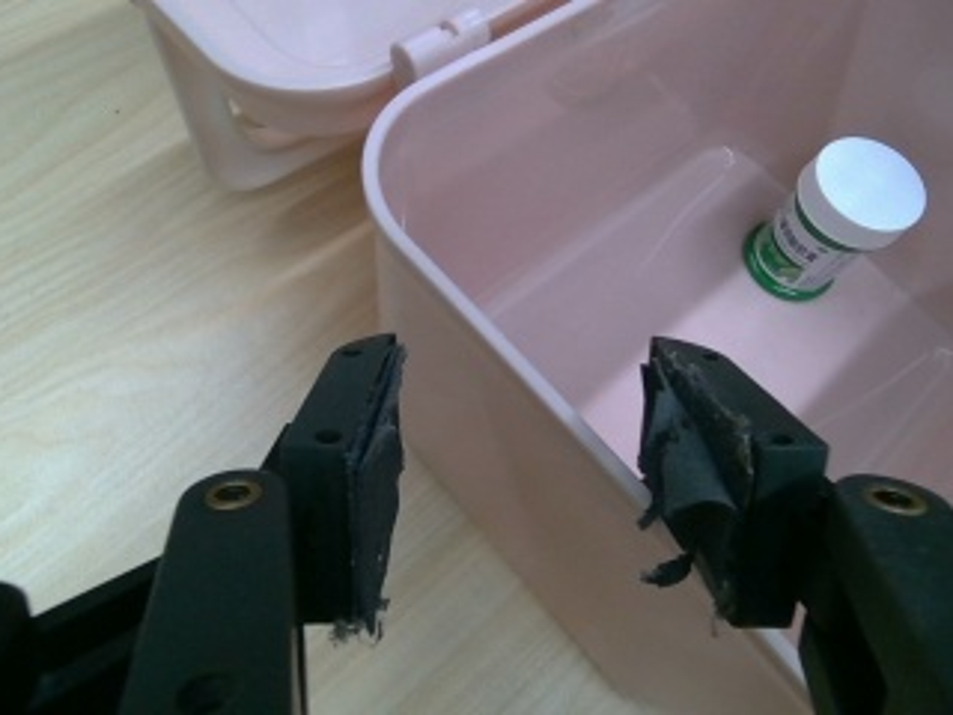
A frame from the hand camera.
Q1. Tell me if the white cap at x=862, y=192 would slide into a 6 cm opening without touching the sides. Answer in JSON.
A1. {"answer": true}

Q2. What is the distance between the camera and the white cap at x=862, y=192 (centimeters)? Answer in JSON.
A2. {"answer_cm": 22.2}

